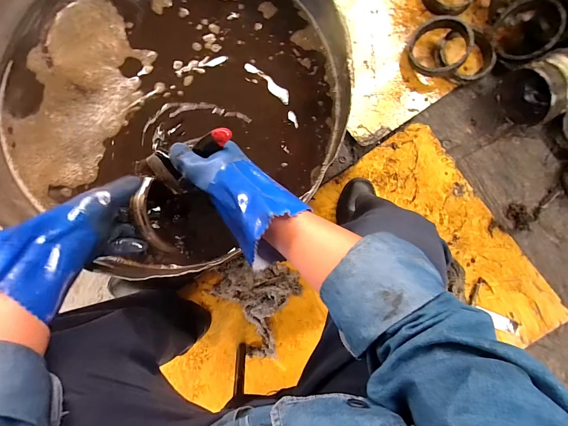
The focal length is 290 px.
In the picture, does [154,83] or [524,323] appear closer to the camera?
[154,83]

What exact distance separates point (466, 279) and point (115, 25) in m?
0.887

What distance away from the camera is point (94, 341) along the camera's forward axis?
1.235 ft

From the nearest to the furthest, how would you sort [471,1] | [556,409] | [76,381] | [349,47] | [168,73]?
[556,409] → [76,381] → [349,47] → [168,73] → [471,1]

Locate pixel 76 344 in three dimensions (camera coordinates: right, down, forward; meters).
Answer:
(-0.246, 0.155, 0.361)

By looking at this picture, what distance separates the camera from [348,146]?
75.1 cm

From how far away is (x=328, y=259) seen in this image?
0.281m

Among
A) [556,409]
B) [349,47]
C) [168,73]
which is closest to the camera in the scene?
[556,409]

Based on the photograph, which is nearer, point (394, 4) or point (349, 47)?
point (349, 47)

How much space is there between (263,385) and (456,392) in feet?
2.202

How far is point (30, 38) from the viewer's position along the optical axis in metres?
0.470

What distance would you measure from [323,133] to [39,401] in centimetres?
46.0

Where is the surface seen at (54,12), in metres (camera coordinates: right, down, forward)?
(-0.369, -0.325, 0.471)

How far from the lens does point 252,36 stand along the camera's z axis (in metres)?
0.474

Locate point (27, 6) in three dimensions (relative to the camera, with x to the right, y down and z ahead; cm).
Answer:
(-39.6, -32.0, 45.2)

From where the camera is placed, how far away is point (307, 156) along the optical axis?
476 millimetres

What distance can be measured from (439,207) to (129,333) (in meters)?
0.706

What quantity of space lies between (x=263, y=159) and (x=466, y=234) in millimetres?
554

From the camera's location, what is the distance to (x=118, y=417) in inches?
13.86

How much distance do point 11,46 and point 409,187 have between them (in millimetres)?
824

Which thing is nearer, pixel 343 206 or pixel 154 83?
pixel 154 83

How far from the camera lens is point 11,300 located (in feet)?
0.927

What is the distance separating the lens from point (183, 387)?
755 mm
